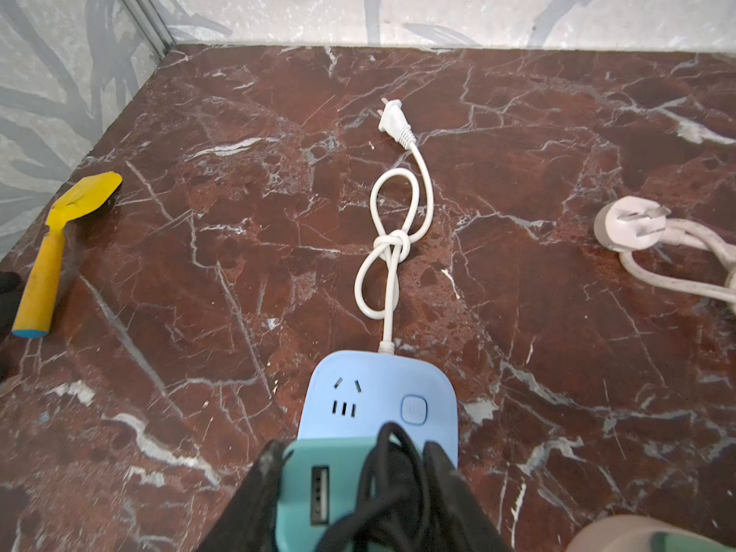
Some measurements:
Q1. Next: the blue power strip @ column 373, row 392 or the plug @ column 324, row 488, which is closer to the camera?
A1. It's the plug.

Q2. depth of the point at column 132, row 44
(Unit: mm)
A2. Roughly 502 millimetres from the viewpoint.

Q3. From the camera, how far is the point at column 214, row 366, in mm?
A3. I'd estimate 256 millimetres.

